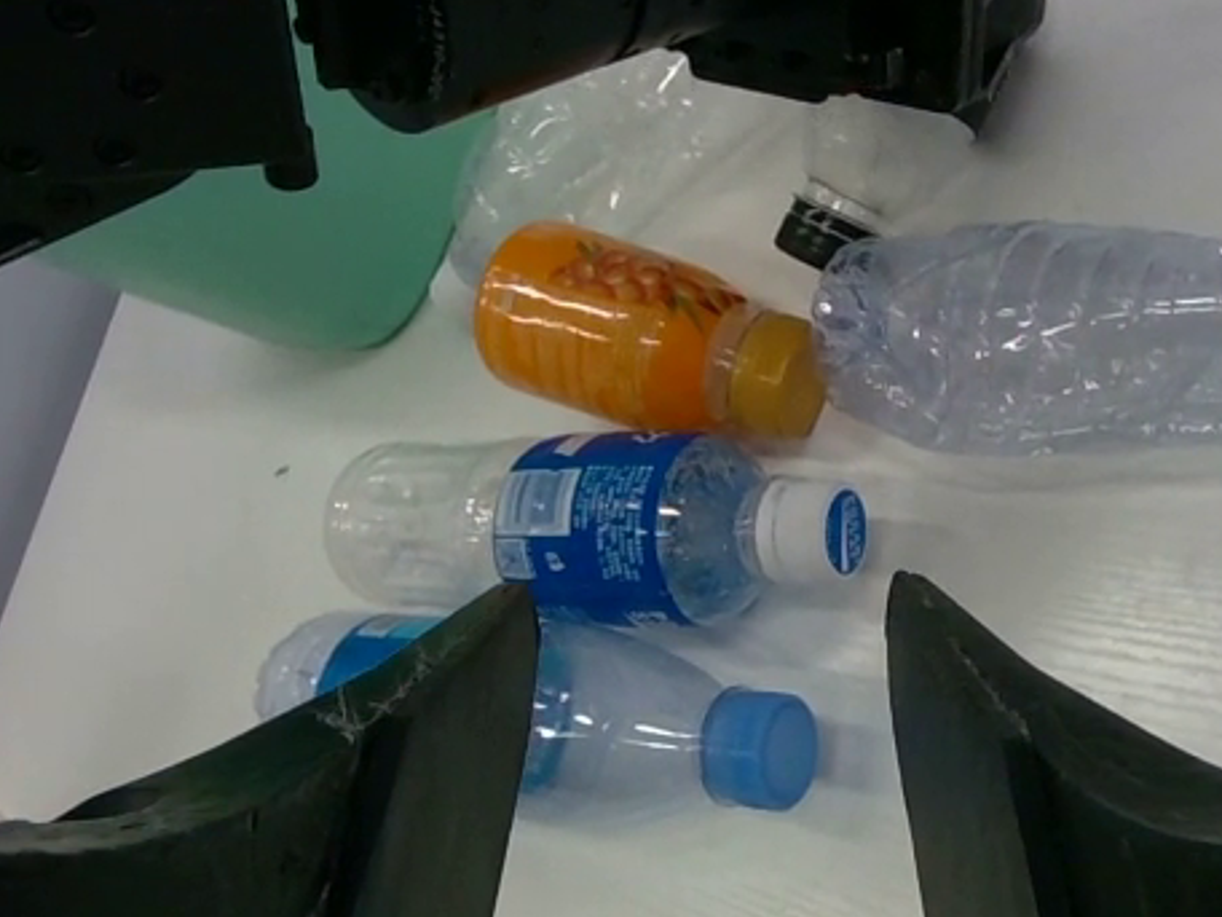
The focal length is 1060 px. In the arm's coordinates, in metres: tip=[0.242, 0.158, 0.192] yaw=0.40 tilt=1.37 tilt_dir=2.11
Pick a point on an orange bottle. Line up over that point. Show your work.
Orange bottle: at (636, 328)
Going straight down, the gripper lands at: (1104, 764)
Offset right in the picture ~ -0.105 m
Offset up in the picture ~ 0.137 m
Picture right, in the arm's axes = (cos(yaw), sin(yaw)) = (cos(0.40), sin(0.40)) = (0.921, 0.389)
Picture up, in the arm's axes = (-sin(yaw), cos(yaw)) = (-0.389, 0.921)
Move = offset right * picture right + offset up * picture up = -0.105 * (0.921, 0.389) + 0.137 * (-0.389, 0.921) = (-0.150, 0.085) m
New position = tip + move = (0.242, 0.158) + (-0.150, 0.085) = (0.092, 0.243) m
Length of the move = sqrt((-0.150)**2 + 0.085**2) = 0.172 m
Already lined up (within 0.02 m)? 0.172 >= 0.02, so no
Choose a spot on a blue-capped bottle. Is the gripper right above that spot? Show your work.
Blue-capped bottle: at (609, 725)
Going straight down, the gripper lands at: (1104, 764)
Offset right in the picture ~ -0.127 m
Offset up in the picture ~ 0.019 m
Picture right, in the arm's axes = (cos(yaw), sin(yaw)) = (cos(0.40), sin(0.40)) = (0.921, 0.389)
Picture up, in the arm's axes = (-sin(yaw), cos(yaw)) = (-0.389, 0.921)
Move = offset right * picture right + offset up * picture up = -0.127 * (0.921, 0.389) + 0.019 * (-0.389, 0.921) = (-0.124, -0.032) m
New position = tip + move = (0.242, 0.158) + (-0.124, -0.032) = (0.118, 0.126) m
Length of the move = sqrt((-0.124)**2 + (-0.032)**2) = 0.128 m
Lined up (within 0.02 m)? 0.128 >= 0.02, so no
